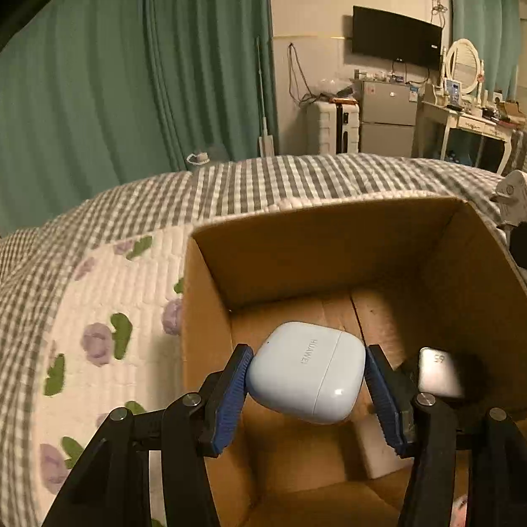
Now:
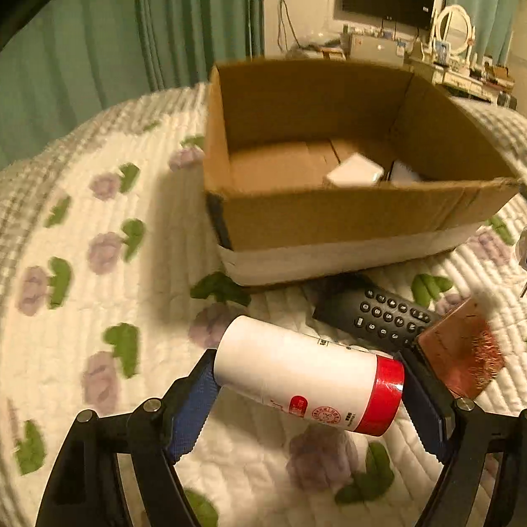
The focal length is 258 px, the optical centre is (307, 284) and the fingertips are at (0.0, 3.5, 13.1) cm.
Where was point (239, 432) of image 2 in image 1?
out of view
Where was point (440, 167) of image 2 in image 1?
[484, 336]
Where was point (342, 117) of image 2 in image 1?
[363, 263]
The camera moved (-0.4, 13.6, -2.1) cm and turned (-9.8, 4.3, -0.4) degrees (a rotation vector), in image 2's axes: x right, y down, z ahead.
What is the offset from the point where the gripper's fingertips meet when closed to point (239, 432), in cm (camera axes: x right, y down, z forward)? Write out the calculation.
In image 1: out of view, so can't triangulate
Estimated depth: about 12.6 cm
Right of the camera: about -3.9 cm
Down from the camera: about 8.4 cm
From the fingertips = (right, down, depth) - fingertips = (-3.9, 8.4, 12.6) - (0.0, 3.5, 13.1) = (-3.9, 4.9, -0.5) cm
Between the fingers? no
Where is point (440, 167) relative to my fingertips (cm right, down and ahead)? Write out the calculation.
In image 1: (484, 336)
Lens distortion: too large to triangulate
Estimated depth: about 22.2 cm
Right of the camera: about 13.8 cm
Down from the camera: about -12.2 cm
From the fingertips = (right, down, depth) - fingertips = (13.8, -12.2, 22.2) - (0.0, 3.5, 13.1) = (13.8, -15.7, 9.1) cm
Between the fingers? no
